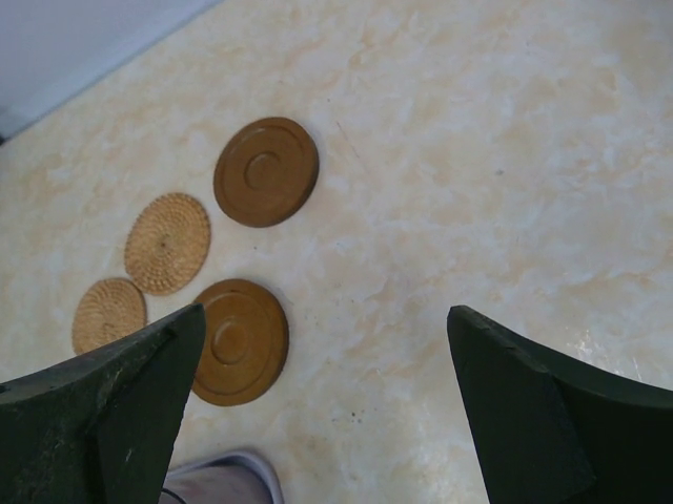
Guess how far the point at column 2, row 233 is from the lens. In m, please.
0.53

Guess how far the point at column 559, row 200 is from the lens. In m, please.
0.30

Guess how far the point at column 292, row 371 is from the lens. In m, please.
0.34

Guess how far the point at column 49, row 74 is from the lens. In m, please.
0.55

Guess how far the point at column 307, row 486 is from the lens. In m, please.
0.31

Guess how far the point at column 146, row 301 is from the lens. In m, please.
0.41

